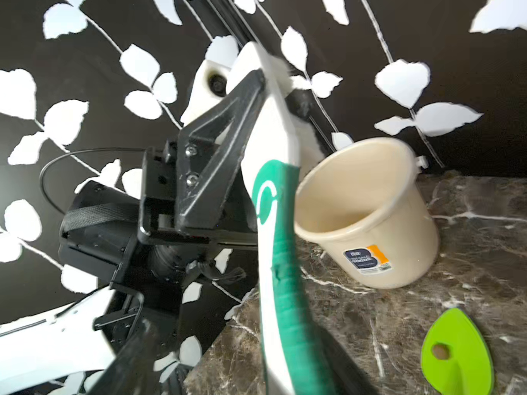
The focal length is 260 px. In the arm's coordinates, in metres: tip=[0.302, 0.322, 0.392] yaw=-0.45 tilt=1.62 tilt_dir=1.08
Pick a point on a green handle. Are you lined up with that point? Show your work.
Green handle: pixel (285, 290)
Where the gripper would land if lowered straight down: below the image
Error right in the image ≈ 0.031 m
Error up in the image ≈ -0.011 m, ignoring height (the point only appears above the landing spot because of the viewpoint)
Image right, in the arm's axes = (cos(yaw), sin(yaw)) = (cos(-0.45), sin(-0.45)) = (0.900, -0.435)
Image up, in the arm's axes = (-sin(yaw), cos(yaw)) = (0.435, 0.900)
Move = error right × image right + error up × image up = 0.031 × (0.900, -0.435) + (-0.011) × (0.435, 0.900) = (0.023, -0.023) m
New position = tip + move = (0.302, 0.322) + (0.023, -0.023) = (0.325, 0.299) m
Length of the move = √(0.023² + (-0.023)²) = 0.033 m
Lined up (within 0.02 m)? 0.033 ≥ 0.02, so no
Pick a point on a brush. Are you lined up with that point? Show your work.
Brush: pixel (281, 230)
Where the gripper would land if lowered straight down: below the image
Error right in the image ≈ 0.038 m
Error up in the image ≈ 0.005 m
Image right, in the arm's axes = (cos(yaw), sin(yaw)) = (cos(-0.45), sin(-0.45)) = (0.900, -0.435)
Image up, in the arm's axes = (-sin(yaw), cos(yaw)) = (0.435, 0.900)
Move = error right × image right + error up × image up = 0.038 × (0.900, -0.435) + 0.005 × (0.435, 0.900) = (0.036, -0.012) m
New position = tip + move = (0.302, 0.322) + (0.036, -0.012) = (0.338, 0.310) m
Length of the move = √(0.036² + (-0.012)²) = 0.038 m
Lined up (within 0.02 m)? 0.038 ≥ 0.02, so no
